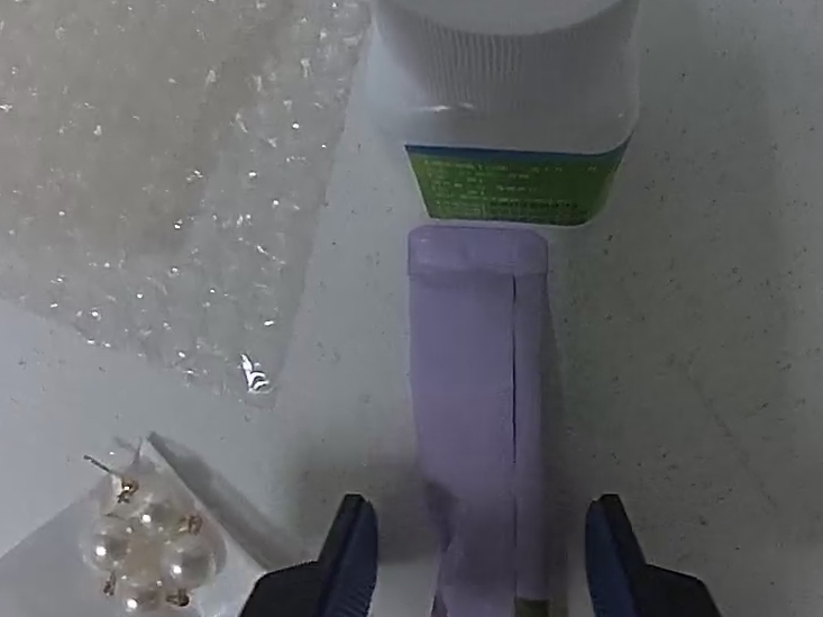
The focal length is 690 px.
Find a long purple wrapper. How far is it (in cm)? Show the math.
Pixel: (483, 447)
Endpoints: (427, 489), (547, 488)
Apparent size = √((547 − 427)² + (489 − 488)²) = 120 px
Physical size ≈ 2.2 cm
Distance from the camera = focal length × physical size ÷ apparent size = 690 × 2.2 ÷ 120 = 12.7 cm
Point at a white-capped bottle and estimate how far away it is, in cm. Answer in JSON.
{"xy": [511, 54], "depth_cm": 7.7}
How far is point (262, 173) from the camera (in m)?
0.139
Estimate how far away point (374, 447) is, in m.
0.132
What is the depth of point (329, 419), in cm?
13.3
